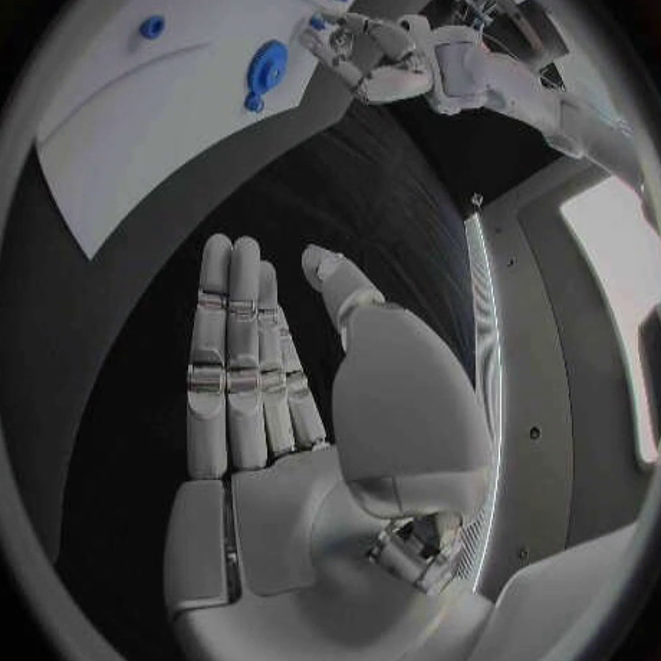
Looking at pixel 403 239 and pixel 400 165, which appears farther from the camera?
pixel 400 165

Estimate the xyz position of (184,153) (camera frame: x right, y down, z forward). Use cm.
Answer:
(-15.8, -15.6, 14.0)

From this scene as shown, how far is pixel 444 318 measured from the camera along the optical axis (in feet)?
4.54

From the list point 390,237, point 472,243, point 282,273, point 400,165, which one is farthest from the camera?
point 472,243

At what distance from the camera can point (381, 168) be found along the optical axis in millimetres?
1362

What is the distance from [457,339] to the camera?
1446 millimetres

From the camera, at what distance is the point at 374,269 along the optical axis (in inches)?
40.31

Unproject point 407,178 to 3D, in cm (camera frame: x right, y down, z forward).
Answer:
(75.7, -120.2, 160.7)

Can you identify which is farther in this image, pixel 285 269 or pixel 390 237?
pixel 390 237

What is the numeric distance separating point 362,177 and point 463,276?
1.52m

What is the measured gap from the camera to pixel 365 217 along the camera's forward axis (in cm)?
108.7

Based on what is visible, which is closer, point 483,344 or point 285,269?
point 285,269

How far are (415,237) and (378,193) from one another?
1.378ft

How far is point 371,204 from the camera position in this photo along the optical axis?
3.785 ft

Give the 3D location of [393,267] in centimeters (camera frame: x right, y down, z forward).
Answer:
(38.2, -30.7, 112.5)

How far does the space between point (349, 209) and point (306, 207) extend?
0.957ft

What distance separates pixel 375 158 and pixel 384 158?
0.548ft

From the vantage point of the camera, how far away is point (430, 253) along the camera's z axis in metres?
1.48

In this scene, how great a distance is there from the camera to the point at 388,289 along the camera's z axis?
105.4 centimetres

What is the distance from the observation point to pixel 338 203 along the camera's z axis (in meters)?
0.98

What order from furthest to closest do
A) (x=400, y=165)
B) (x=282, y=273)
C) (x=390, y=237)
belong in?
(x=400, y=165) > (x=390, y=237) > (x=282, y=273)

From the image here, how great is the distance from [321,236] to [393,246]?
55.0 centimetres

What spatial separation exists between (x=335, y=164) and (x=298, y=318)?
889 mm
